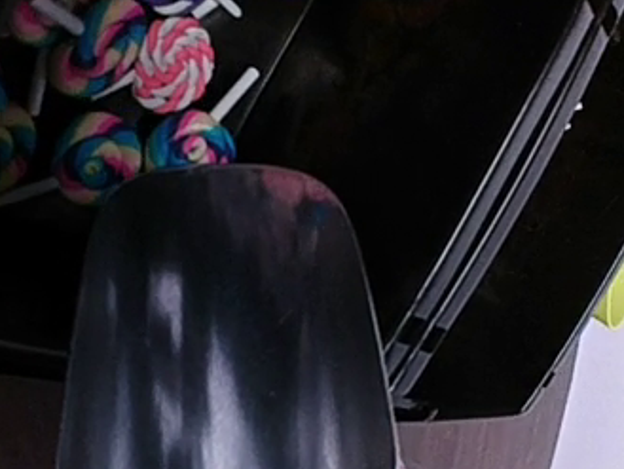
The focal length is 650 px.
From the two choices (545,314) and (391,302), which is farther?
(545,314)

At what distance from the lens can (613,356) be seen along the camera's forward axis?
1.924ft

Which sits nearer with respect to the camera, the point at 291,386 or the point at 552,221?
the point at 291,386

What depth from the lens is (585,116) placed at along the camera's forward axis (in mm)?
243

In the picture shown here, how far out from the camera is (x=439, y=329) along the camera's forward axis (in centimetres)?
14.8

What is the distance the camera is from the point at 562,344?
9.28 inches

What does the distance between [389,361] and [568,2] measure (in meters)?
0.090

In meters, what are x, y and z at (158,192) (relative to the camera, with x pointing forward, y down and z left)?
(0.109, -0.007, 0.026)

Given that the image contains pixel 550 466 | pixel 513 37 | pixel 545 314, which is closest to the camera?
pixel 513 37

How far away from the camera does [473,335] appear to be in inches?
10.16

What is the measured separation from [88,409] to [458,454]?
0.373 meters

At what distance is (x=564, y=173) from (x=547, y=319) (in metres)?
0.058

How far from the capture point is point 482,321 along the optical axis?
0.843 ft

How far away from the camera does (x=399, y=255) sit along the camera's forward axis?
0.473ft

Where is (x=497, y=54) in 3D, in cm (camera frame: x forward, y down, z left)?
(13.9, -4.1, -4.3)

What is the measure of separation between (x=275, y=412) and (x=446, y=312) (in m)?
0.066

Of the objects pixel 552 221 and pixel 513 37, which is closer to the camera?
pixel 513 37

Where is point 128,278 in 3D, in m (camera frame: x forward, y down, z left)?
(0.103, 0.007, 0.030)

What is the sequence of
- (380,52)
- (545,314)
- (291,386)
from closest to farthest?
(291,386), (380,52), (545,314)

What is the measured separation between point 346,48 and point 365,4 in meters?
0.013

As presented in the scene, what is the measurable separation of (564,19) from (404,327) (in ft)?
0.254

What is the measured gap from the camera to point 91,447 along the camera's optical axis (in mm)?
90

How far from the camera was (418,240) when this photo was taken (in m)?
0.142
